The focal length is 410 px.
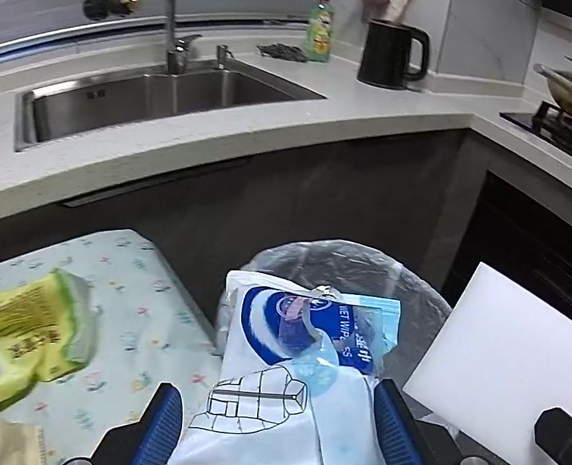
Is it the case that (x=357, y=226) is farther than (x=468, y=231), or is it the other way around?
(x=468, y=231)

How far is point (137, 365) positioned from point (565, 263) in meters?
0.92

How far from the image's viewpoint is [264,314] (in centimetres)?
13.9

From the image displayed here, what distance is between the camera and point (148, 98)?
945 mm

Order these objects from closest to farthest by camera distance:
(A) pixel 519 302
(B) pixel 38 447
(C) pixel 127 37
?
(A) pixel 519 302
(B) pixel 38 447
(C) pixel 127 37

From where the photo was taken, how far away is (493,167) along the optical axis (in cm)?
90.9

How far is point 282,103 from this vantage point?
2.356ft

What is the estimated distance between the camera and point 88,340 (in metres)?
0.30

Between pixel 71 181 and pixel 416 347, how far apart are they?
473 millimetres

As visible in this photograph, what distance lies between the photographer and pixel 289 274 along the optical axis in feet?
1.47

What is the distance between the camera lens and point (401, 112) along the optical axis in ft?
2.55

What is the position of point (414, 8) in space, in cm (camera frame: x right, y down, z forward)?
(34.4, -60.9, 94.6)

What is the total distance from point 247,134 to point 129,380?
40.2 centimetres

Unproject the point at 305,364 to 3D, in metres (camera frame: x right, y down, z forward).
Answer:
(0.006, 0.039, 0.118)

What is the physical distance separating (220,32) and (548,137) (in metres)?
0.94

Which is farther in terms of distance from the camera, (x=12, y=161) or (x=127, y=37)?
(x=127, y=37)

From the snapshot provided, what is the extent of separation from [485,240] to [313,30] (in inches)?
29.15

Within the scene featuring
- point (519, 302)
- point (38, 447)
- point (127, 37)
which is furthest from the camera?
point (127, 37)

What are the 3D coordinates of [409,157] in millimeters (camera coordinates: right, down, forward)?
(273, -172, 874)

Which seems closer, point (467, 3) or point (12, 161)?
point (12, 161)

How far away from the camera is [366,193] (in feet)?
2.79

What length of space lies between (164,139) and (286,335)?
47.5cm

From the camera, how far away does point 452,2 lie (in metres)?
0.86
